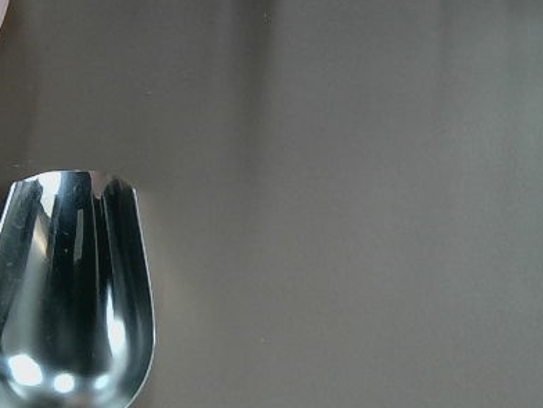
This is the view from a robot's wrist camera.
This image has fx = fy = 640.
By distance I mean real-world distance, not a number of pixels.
The straight-line distance between pixel (439, 285) and pixel (39, 282) is 0.233 meters.
The z-distance from the camera to pixel (380, 65) is 0.398 meters.
Pixel (39, 282) sits 0.343 meters from the camera.
